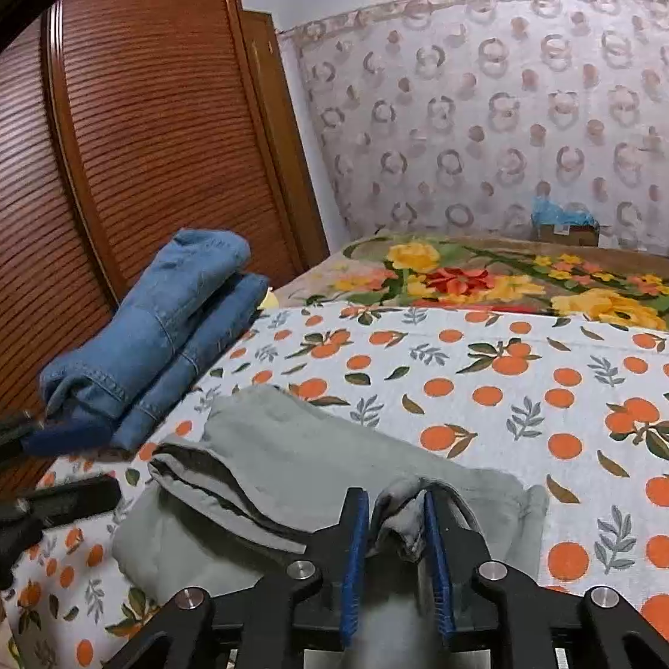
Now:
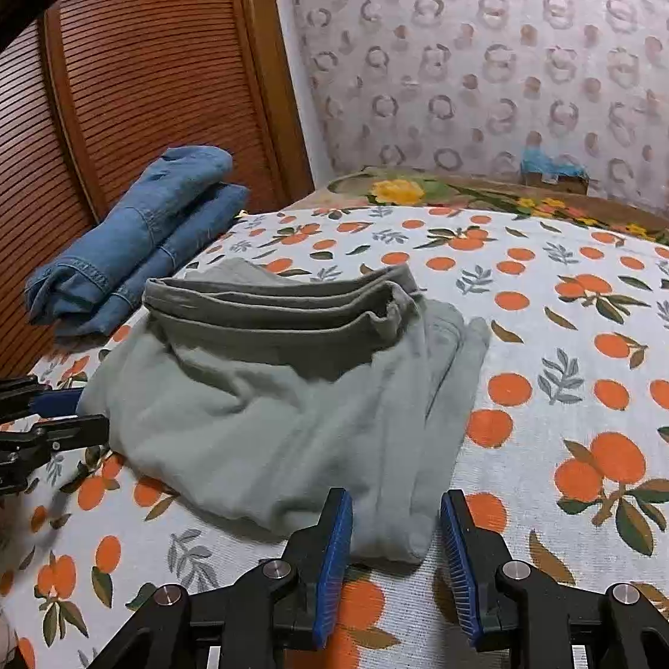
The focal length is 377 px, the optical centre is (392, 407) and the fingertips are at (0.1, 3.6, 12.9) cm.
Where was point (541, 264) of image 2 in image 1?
[589, 389]
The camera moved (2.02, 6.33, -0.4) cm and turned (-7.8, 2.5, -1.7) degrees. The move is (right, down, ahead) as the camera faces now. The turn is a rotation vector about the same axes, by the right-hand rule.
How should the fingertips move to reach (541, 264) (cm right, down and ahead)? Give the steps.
In image 1: (589, 389)
Lens distortion: too large to triangulate
Depth by eye: about 24.7 cm
Right of the camera: about 11.0 cm
Down from the camera: about -10.6 cm
Offset = (right, down, depth) - fingertips = (11.0, -10.6, 24.7) - (0.1, 3.6, 12.9) = (10.9, -14.2, 11.8) cm
If I closed now, would that point be between the fingertips? no
